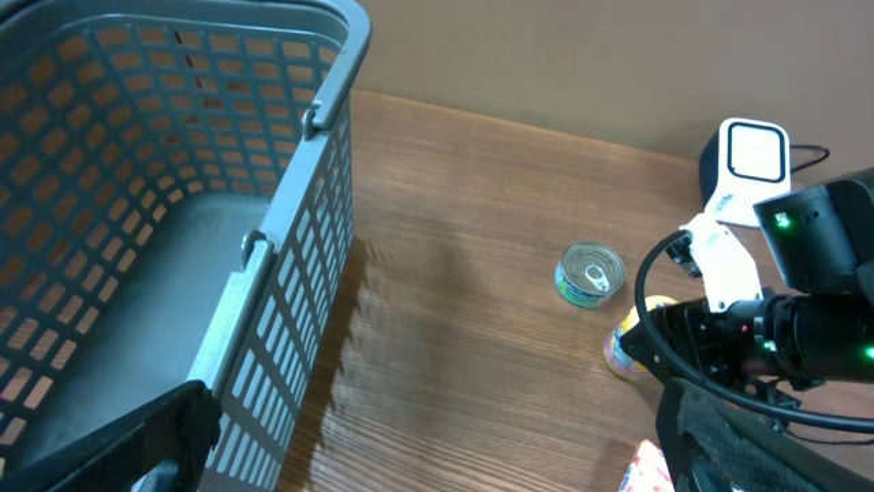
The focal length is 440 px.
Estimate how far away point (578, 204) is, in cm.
61.3
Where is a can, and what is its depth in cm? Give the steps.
Pixel: (590, 271)
Edge pixels: (575, 304), (604, 245)
Size in the image = √((604 − 575)² + (304 − 245)²) = 66 px
Actual size ≈ 8.0 cm
Depth = focal length × actual size ÷ size in the image = 440 × 8.0 ÷ 66 = 53.3 cm
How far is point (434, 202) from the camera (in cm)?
60.9
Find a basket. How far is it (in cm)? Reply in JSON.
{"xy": [174, 100], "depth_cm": 46.1}
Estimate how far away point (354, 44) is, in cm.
32.5
